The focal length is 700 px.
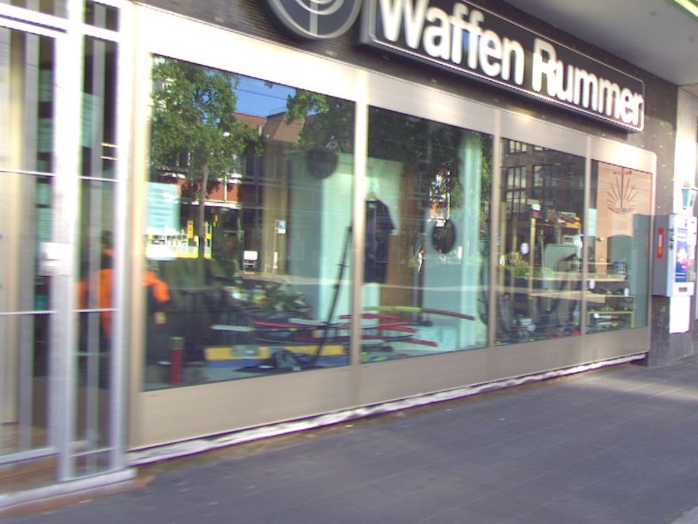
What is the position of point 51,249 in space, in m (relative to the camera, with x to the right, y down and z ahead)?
(-1.52, -0.06, 3.65)

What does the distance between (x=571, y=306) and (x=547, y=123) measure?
266 cm

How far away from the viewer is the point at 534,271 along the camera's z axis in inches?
348

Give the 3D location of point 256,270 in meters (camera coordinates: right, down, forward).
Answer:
(-0.85, 0.07, 6.49)

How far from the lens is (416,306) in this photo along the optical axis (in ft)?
23.1

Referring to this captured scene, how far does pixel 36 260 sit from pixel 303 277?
10.1 feet

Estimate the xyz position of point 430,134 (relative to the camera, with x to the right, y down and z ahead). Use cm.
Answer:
(79, -119, 675)

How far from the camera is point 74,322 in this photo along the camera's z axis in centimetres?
390

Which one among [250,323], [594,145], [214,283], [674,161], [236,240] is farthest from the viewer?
[674,161]

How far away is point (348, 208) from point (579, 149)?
279cm

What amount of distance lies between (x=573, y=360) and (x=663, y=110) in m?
3.63

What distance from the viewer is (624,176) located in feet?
30.4

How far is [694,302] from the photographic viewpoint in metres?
12.0

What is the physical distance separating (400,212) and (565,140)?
1947 millimetres

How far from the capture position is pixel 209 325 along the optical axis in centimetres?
616

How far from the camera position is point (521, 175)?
9.96m

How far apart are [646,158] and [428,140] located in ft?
11.2

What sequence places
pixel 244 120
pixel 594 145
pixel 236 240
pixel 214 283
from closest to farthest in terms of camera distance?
pixel 214 283 → pixel 236 240 → pixel 594 145 → pixel 244 120

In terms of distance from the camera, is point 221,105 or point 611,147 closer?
point 611,147

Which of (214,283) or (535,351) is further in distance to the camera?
(535,351)

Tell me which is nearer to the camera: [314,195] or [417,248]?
[314,195]

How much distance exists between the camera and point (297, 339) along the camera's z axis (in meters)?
5.47

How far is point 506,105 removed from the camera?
651cm
